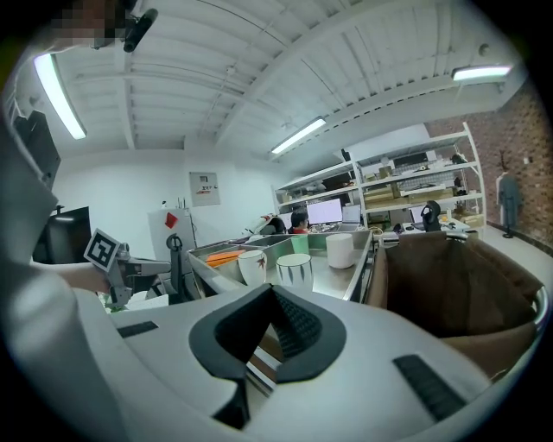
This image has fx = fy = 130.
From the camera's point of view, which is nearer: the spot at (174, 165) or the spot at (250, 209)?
the spot at (174, 165)
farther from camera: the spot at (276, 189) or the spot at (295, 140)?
the spot at (276, 189)
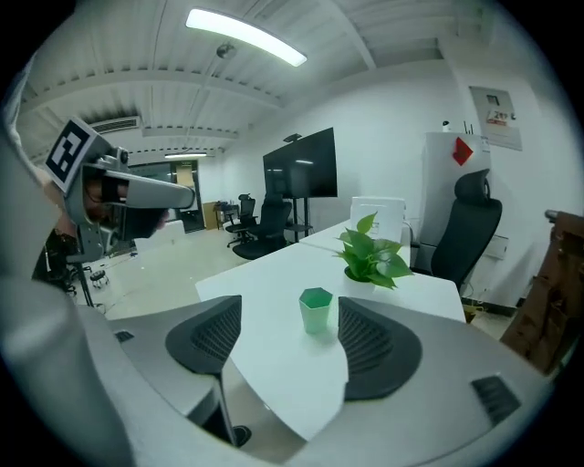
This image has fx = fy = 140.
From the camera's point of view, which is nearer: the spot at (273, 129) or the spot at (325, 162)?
the spot at (325, 162)
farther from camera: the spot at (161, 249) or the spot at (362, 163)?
the spot at (161, 249)
